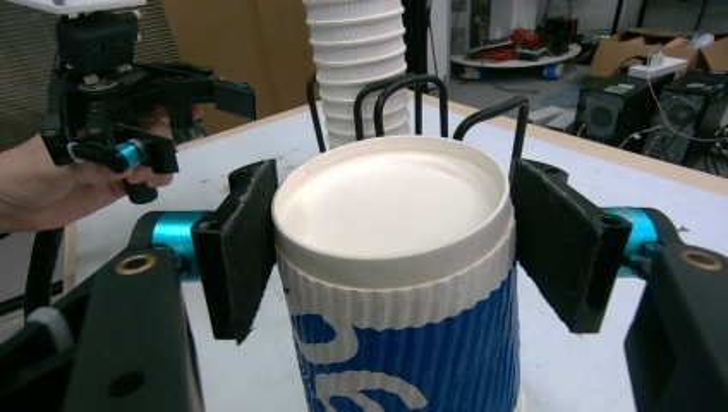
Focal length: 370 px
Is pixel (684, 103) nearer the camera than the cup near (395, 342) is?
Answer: no
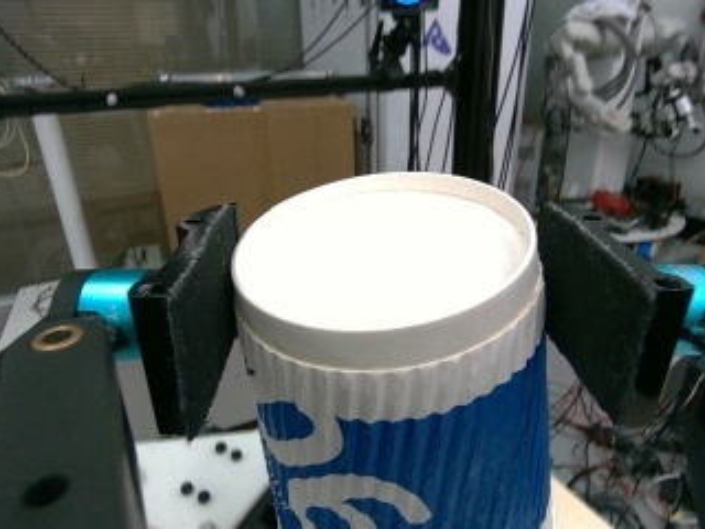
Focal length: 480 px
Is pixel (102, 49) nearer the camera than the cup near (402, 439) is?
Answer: no
